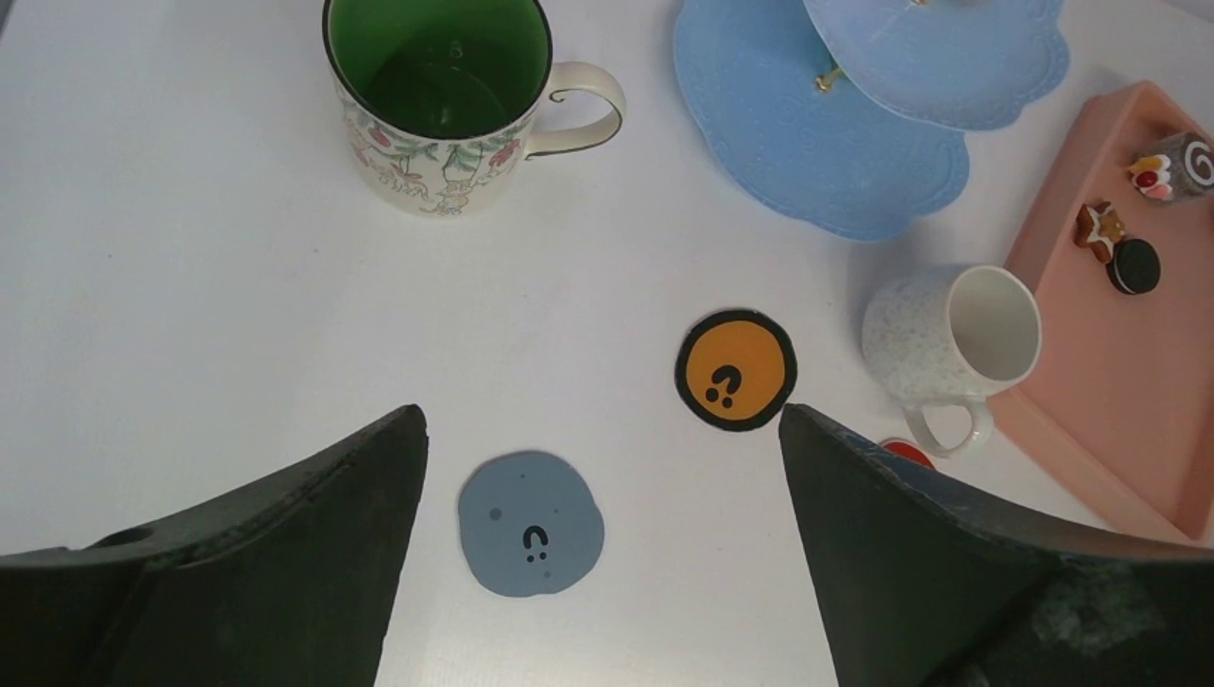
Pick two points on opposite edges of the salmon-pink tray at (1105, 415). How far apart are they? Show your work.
True size ≈ 36.3 cm
Edges: (1102, 96), (1102, 517)
Size in the image = 517 - 96 = 421 px
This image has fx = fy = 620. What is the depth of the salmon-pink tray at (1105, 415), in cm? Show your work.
Depth = focal length · true size / size in the image = 620 · 36.3 / 421 = 53.5 cm
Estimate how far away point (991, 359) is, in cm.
40.6
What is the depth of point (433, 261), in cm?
37.2
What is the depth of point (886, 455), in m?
0.107
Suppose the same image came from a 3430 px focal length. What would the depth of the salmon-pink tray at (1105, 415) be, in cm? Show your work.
Depth = focal length · true size / size in the image = 3430 · 36.3 / 421 = 295.7 cm
